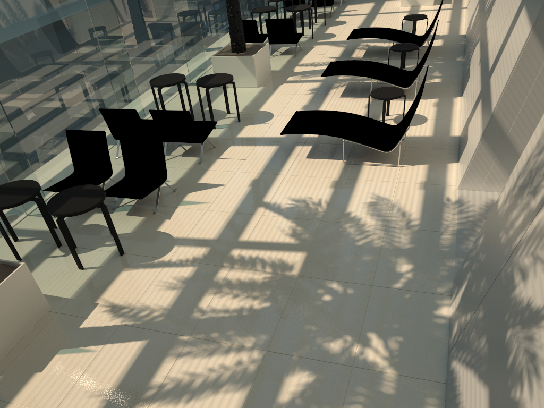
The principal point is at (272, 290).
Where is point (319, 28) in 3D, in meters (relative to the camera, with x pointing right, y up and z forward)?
(1.37, 7.62, 13.52)

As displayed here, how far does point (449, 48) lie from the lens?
10.9 metres

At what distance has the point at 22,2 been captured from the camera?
6.30 m

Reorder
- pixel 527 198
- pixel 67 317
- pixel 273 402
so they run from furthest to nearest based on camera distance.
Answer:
1. pixel 67 317
2. pixel 273 402
3. pixel 527 198

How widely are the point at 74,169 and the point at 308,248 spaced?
13.4 feet

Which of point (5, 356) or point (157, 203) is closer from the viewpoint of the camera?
point (5, 356)

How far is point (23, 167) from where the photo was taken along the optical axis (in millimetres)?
6211

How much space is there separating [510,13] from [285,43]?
6.43 metres

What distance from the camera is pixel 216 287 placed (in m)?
5.20

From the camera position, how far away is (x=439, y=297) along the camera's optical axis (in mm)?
4732

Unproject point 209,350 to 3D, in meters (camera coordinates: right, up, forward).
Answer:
(-0.61, -0.58, 4.50)

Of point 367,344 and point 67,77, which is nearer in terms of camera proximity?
point 367,344

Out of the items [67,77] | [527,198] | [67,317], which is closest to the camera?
[527,198]

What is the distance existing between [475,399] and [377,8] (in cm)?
1531

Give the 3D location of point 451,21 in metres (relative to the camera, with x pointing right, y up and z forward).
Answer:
(4.92, 7.38, 12.71)

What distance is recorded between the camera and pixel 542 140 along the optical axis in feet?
11.2

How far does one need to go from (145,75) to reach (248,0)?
6036mm

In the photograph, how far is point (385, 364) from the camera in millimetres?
4166

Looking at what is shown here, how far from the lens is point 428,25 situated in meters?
12.6

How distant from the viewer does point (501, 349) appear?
2.96 m

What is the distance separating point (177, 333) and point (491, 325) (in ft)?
9.53

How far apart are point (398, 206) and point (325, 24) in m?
10.2
